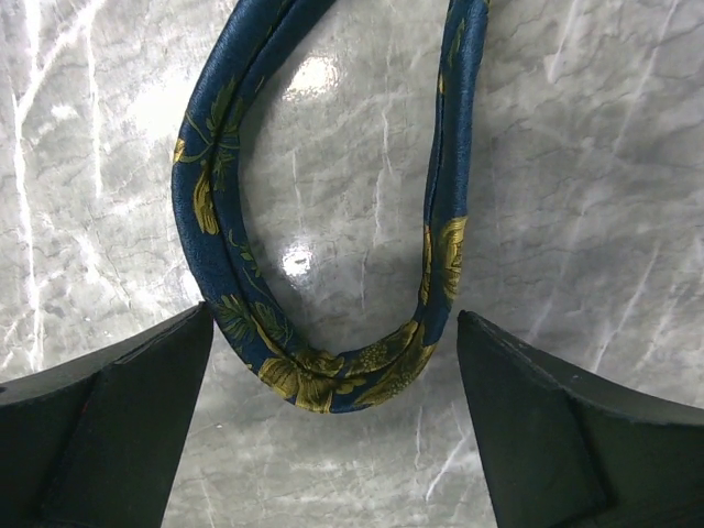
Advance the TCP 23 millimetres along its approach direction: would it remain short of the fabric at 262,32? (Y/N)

Y

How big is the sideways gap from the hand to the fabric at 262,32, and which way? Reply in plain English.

The horizontal offset in the image from the tool tip to the fabric at 262,32 is 0.8 inches left.

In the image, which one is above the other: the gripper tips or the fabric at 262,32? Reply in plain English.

The fabric at 262,32 appears above the gripper tips in the image.

